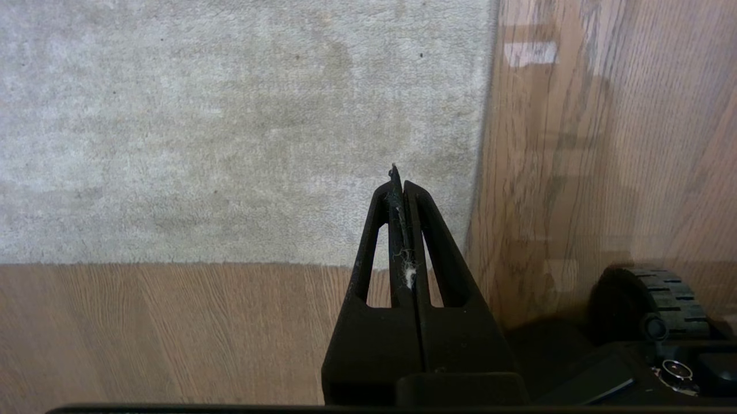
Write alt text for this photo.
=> A black gripper points toward the corner of a pale rug on a wood-grain floor, with a wheel visible at the lower right.
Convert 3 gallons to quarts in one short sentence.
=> 3 gallons is equal to 12 quarts.
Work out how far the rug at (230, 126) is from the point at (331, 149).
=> Approximately 5.0 inches.
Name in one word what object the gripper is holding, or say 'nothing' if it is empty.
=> Nothing
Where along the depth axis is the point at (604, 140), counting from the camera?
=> Approximately 17.9 inches.
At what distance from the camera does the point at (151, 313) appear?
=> Approximately 23.2 inches.
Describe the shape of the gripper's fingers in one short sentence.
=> Together they form a narrow, tapering triangle with elongated openings.
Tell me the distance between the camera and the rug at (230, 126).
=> Approximately 17.9 inches.
